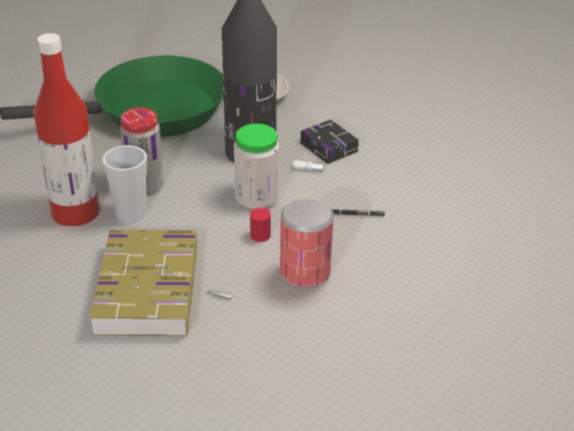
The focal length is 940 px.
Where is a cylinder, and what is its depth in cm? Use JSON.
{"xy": [260, 224], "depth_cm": 140.9}
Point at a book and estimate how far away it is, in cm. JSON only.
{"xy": [145, 284], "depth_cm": 130.2}
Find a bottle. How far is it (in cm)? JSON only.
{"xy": [65, 142], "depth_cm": 135.9}
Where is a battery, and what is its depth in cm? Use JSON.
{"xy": [308, 166], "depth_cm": 157.1}
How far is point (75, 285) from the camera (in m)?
1.347
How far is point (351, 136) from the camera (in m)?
1.614
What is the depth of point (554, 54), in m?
1.919
